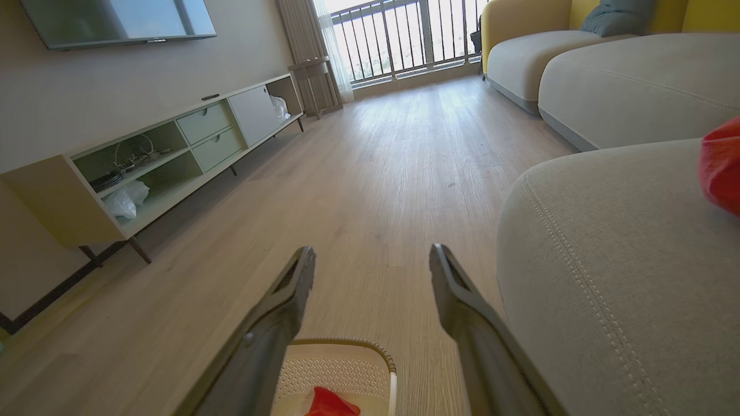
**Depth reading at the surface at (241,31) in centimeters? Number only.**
246

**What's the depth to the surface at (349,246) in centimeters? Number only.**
97

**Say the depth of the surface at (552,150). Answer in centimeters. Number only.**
118

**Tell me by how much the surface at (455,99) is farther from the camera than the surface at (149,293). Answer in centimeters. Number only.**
129

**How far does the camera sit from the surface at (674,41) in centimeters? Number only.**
85

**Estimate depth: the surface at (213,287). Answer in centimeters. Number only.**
96

